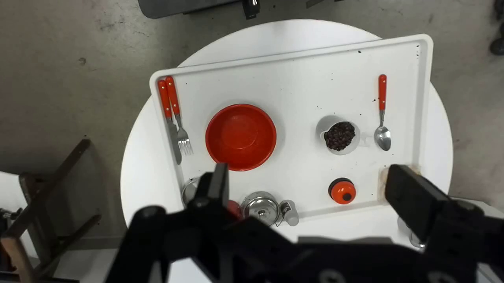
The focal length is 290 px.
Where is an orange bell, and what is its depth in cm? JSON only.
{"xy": [341, 189], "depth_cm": 75.9}
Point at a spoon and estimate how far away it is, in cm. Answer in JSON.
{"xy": [382, 133], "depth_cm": 74.2}
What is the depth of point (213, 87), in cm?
68.6
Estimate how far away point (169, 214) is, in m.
0.11
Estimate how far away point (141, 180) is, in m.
0.76
